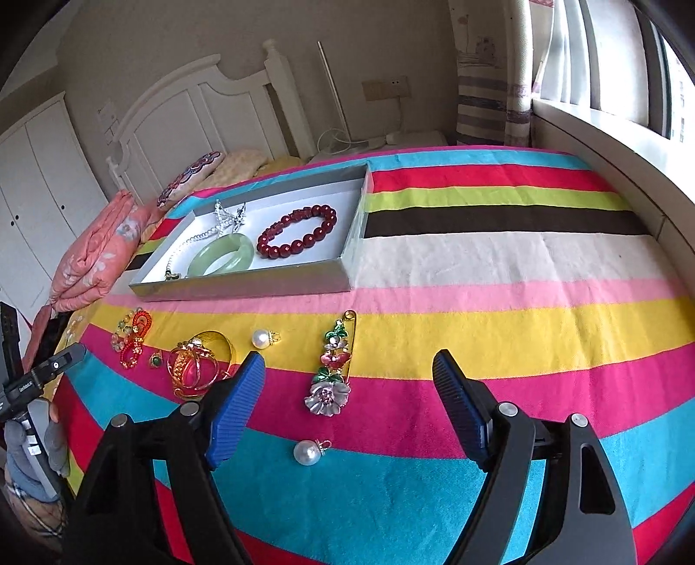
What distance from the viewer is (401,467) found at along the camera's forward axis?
10.3 cm

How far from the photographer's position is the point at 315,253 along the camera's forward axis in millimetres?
230

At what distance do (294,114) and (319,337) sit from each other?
41.45 inches

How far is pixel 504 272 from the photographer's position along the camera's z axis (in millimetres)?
165

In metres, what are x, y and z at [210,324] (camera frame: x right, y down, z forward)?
(-0.119, 0.032, 0.205)

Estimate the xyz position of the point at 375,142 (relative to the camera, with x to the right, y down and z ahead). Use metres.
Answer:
(0.096, -0.529, 0.873)

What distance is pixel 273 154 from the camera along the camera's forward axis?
1.059 m

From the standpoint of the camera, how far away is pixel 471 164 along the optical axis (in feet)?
0.963

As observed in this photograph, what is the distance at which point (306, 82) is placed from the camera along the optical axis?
2.717 feet

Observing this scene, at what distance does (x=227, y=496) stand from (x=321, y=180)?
316 mm

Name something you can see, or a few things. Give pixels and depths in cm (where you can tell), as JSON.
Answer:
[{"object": "flower brooch", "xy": [332, 369], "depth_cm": 14.1}, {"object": "window sill", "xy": [608, 147]}, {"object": "dark red bead bracelet", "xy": [299, 232]}, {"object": "striped cloth", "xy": [499, 260], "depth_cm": 17.4}, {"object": "green jade bangle", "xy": [220, 252]}, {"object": "grey jewelry box", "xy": [243, 289], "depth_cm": 20.5}]

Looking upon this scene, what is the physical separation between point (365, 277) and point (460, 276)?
0.069 meters

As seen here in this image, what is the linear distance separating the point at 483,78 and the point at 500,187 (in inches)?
20.84

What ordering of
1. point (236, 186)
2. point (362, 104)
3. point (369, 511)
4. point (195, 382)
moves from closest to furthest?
point (369, 511) → point (195, 382) → point (236, 186) → point (362, 104)

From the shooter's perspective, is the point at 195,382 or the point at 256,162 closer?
the point at 195,382

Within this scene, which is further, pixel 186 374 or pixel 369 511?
pixel 186 374

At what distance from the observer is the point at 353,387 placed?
5.49 inches

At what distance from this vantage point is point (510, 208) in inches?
8.41
